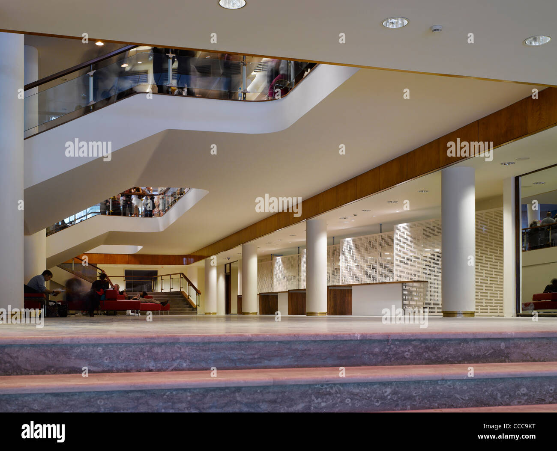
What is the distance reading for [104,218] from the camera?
17.6 m

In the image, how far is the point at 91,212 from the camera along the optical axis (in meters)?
16.8

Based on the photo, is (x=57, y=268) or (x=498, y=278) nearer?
(x=498, y=278)

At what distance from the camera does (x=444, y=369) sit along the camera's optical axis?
9.98 feet

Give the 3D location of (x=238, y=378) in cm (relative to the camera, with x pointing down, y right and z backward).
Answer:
(77, -20, -269)

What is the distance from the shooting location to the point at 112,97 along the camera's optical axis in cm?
877

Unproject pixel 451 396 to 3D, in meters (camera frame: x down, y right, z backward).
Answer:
(0.92, 0.93, -2.89)

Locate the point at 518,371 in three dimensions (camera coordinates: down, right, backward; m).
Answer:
(0.82, 1.34, -3.01)

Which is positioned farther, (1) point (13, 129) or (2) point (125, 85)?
(2) point (125, 85)

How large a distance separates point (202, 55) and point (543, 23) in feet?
18.2

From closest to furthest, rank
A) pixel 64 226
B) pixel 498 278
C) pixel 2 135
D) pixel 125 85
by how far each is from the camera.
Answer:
pixel 2 135 → pixel 125 85 → pixel 498 278 → pixel 64 226

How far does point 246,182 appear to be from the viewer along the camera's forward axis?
1229 cm

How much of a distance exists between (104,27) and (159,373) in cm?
395

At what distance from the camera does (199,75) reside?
9141mm

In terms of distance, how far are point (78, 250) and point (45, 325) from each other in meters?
13.7

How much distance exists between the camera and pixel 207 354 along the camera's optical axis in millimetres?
3049

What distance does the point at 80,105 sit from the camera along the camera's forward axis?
8492 millimetres

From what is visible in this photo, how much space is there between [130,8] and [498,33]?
366 centimetres

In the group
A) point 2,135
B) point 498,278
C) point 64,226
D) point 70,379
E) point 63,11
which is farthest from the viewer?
point 64,226

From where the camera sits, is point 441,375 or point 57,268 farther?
point 57,268

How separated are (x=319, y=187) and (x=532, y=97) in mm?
6392

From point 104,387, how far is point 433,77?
19.4ft

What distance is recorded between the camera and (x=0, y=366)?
9.20ft
